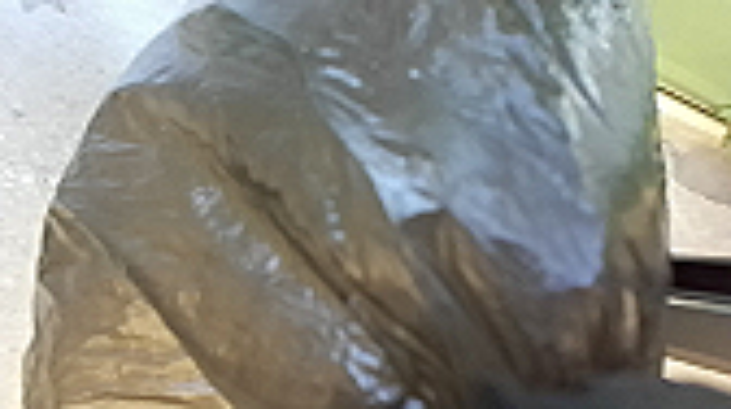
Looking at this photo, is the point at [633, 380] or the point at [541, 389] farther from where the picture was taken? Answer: I'd go with the point at [541, 389].
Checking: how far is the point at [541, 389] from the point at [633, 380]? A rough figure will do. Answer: Just about 3 centimeters.
